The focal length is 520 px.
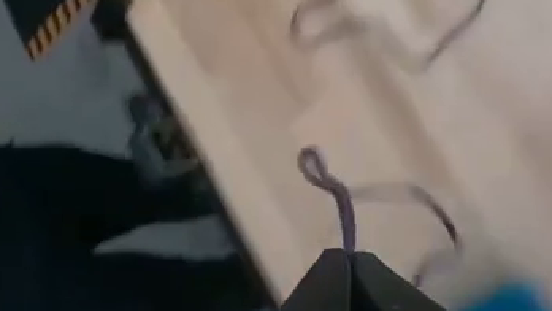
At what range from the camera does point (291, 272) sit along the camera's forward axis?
428 mm

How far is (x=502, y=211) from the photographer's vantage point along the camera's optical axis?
334mm

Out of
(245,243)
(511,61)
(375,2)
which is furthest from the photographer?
(245,243)

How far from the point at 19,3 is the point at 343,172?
1.886m

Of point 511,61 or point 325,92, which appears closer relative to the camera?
point 511,61

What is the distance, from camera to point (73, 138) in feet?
6.002

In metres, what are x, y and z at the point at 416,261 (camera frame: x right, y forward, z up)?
(0.103, 0.368, -0.077)

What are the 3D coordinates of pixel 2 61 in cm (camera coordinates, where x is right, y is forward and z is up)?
(-103.1, 201.1, 35.4)

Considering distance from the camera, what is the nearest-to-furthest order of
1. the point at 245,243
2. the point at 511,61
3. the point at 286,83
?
the point at 511,61 → the point at 286,83 → the point at 245,243

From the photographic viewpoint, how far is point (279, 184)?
0.426 meters

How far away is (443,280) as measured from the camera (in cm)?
35.9

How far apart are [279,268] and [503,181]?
196 millimetres

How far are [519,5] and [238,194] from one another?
260 mm

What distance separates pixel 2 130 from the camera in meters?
2.056

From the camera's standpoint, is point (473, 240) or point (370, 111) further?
point (370, 111)

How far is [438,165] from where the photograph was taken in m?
0.355

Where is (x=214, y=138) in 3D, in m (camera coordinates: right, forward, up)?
(-0.053, 0.458, 0.014)

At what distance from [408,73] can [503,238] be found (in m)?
0.131

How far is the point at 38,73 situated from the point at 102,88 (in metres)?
0.341

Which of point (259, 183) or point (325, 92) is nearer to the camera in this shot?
point (325, 92)

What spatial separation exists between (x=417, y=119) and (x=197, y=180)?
205 mm

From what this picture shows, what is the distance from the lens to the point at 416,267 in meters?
0.369

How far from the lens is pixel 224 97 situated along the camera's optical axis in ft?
1.471
